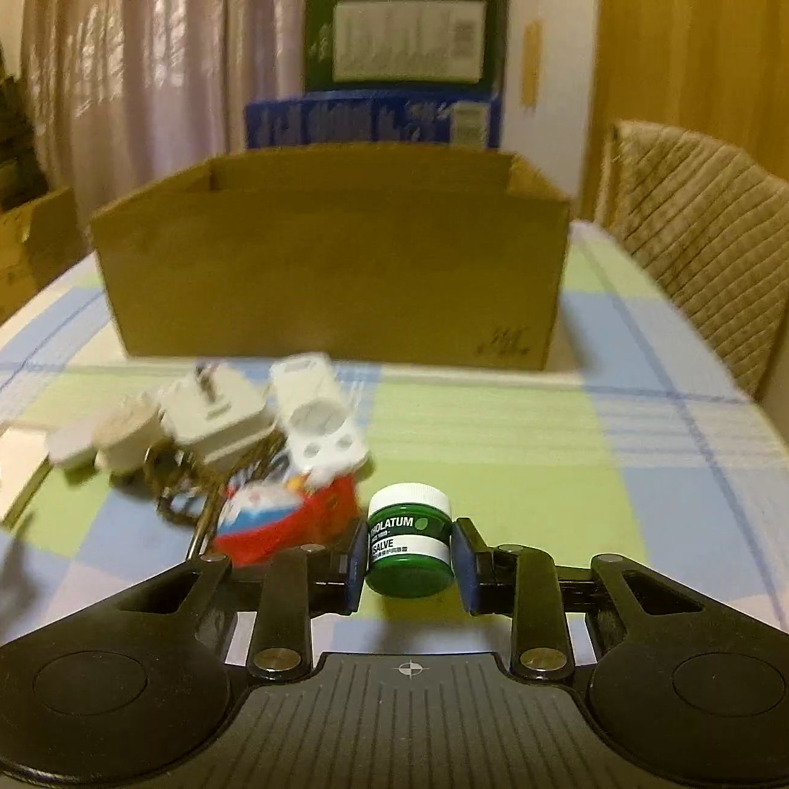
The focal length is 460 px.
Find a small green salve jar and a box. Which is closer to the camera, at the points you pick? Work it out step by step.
Small green salve jar: pixel (409, 538), depth ~ 12.5 cm
Box: pixel (338, 267), depth ~ 27.4 cm
Depths: 12.5 < 27.4
Closer: small green salve jar
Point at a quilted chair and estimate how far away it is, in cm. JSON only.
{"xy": [709, 243], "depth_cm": 58.7}
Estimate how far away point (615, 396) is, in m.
0.306
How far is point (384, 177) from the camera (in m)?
0.419
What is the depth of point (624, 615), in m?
0.065
